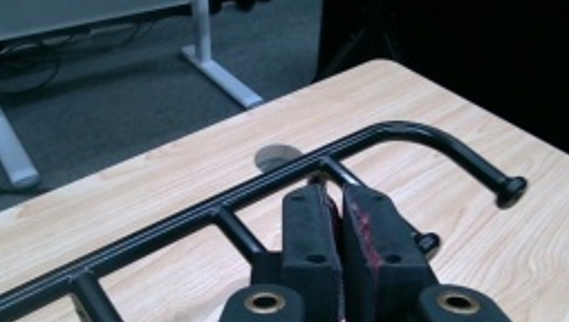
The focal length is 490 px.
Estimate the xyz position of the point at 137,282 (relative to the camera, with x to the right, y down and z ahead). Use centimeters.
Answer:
(-10.8, 9.0, 35.0)

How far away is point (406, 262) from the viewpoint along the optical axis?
77 millimetres

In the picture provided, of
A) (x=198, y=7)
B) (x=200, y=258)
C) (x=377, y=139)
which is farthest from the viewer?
(x=198, y=7)

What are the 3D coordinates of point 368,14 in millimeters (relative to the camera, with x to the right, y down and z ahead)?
(229, -399, 1363)

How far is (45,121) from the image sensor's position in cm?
154.6

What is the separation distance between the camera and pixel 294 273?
79mm

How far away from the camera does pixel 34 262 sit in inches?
14.08

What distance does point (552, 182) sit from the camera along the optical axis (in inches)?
18.40

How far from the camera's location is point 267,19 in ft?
7.432

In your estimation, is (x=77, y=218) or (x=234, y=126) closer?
(x=77, y=218)

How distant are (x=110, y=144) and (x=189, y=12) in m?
0.917

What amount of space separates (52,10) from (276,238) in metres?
1.392

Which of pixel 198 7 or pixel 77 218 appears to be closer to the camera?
pixel 77 218

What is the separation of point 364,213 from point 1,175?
149.9cm

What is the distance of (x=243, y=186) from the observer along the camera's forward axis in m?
0.157

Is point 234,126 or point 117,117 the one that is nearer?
point 234,126

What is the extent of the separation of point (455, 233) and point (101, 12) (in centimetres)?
148.4

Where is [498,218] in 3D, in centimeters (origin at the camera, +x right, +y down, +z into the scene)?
(18.9, 5.1, 42.5)

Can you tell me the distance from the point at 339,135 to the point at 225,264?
200 millimetres

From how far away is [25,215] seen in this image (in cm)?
39.3

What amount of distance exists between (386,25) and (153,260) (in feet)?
3.770

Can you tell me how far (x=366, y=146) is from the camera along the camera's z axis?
18.4cm

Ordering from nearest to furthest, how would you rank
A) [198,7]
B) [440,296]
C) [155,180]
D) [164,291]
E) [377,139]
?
[440,296], [377,139], [164,291], [155,180], [198,7]
